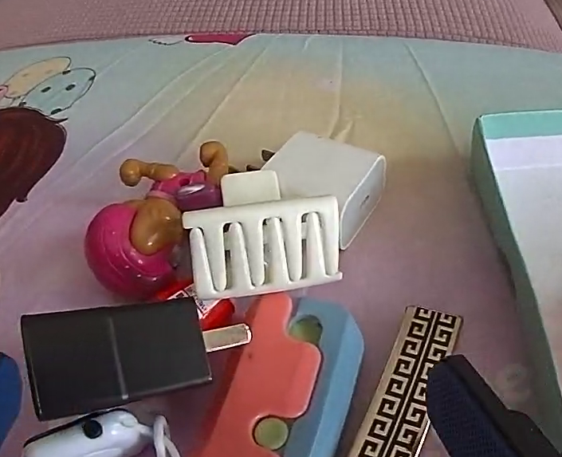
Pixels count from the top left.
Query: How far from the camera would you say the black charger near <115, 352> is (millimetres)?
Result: 123
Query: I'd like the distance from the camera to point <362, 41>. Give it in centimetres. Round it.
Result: 32
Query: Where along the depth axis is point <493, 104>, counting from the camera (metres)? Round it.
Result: 0.25
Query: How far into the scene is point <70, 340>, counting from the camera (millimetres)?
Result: 120
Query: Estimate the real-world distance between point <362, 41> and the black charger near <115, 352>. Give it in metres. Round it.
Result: 0.27
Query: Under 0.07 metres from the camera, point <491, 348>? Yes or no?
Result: No
